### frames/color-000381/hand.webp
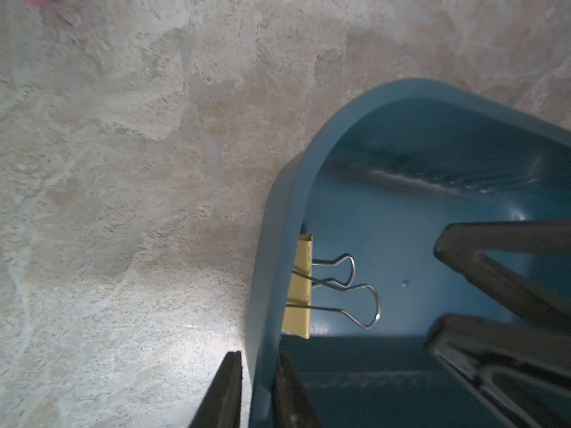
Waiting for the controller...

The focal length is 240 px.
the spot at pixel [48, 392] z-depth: 105 mm
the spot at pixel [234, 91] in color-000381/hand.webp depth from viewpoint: 120 mm
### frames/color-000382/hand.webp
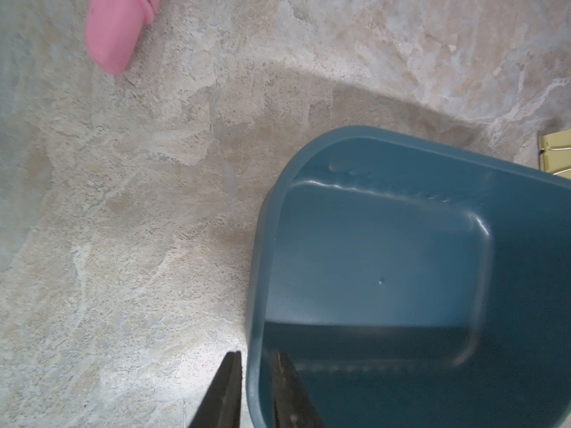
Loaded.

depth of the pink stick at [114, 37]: 116 mm
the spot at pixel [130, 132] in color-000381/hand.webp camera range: 106 mm
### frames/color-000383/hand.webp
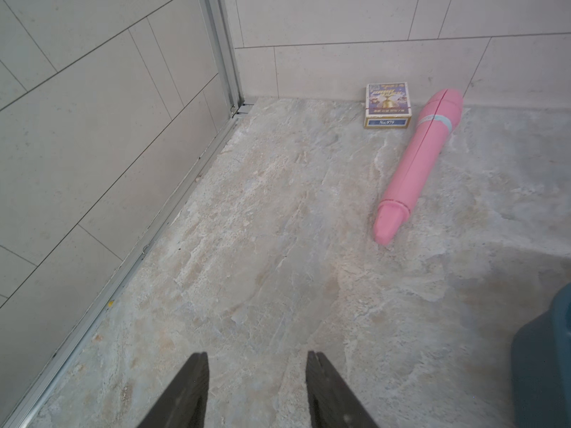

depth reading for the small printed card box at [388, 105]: 364 mm
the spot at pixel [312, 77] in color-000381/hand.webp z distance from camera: 133 mm
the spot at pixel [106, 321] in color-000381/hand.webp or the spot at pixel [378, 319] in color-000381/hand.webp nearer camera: the spot at pixel [106, 321] in color-000381/hand.webp
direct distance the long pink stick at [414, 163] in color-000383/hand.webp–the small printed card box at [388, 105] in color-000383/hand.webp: 127 mm
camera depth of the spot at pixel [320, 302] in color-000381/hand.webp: 150 mm
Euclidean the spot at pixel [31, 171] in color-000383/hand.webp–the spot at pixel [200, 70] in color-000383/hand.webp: 290 mm
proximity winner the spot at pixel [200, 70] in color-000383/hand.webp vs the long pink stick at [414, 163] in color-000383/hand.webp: the long pink stick at [414, 163] in color-000383/hand.webp
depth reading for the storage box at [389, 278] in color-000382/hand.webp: 197 mm
